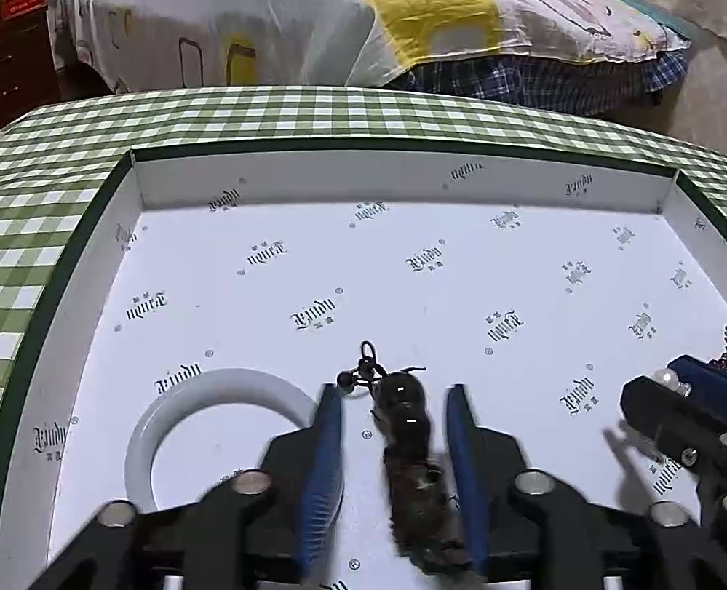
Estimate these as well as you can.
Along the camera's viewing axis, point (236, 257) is 19.7 cm out.
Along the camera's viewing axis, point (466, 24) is 45.3 cm out.
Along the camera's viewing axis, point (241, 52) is 53.4 cm out.
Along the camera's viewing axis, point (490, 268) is 20.2 cm out.
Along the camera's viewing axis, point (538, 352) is 17.0 cm out.
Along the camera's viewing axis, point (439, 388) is 15.7 cm out.
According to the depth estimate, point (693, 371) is 14.4 cm from the camera.
